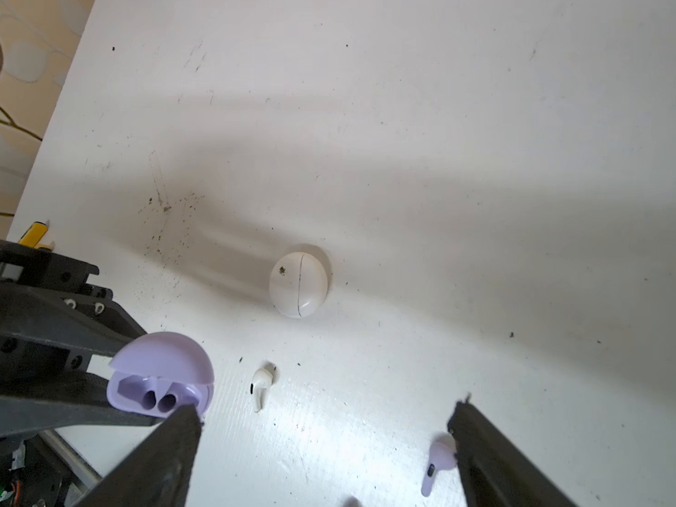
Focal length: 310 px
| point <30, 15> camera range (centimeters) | 49 |
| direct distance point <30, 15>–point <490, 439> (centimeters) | 80 |
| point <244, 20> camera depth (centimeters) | 35 |
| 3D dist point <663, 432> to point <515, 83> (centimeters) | 22 |
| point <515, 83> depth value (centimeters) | 23 |
